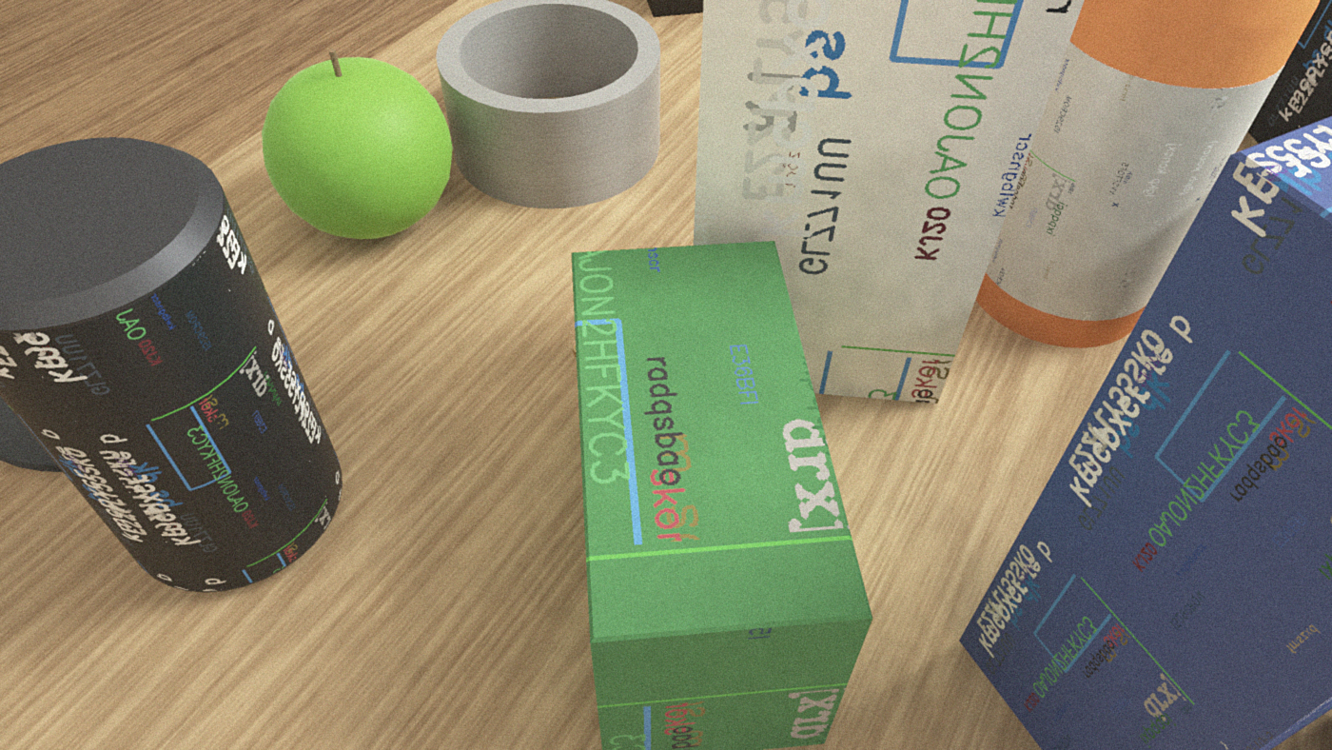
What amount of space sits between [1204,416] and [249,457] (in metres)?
0.22

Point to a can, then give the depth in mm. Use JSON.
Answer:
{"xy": [158, 363], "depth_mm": 216}

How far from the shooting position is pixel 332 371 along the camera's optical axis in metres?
0.35

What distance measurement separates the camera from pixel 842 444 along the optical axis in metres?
0.33

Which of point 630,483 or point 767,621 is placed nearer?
point 767,621

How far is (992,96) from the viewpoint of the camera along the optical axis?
245 millimetres

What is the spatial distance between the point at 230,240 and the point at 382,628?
4.81 inches

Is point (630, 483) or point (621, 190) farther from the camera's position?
point (621, 190)

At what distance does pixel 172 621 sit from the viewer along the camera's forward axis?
28.1 centimetres

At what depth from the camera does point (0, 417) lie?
325 mm

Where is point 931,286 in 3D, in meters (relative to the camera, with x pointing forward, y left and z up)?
(0.296, -0.083, 0.028)

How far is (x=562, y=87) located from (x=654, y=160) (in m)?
0.07

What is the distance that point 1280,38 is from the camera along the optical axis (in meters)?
0.27

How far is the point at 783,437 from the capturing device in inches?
9.16

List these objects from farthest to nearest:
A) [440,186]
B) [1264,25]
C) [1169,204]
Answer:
[440,186]
[1169,204]
[1264,25]

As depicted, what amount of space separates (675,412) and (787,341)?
1.53 inches

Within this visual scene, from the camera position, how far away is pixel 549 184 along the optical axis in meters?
0.40

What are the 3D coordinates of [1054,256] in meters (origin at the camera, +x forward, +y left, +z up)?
(0.331, -0.136, 0.041)
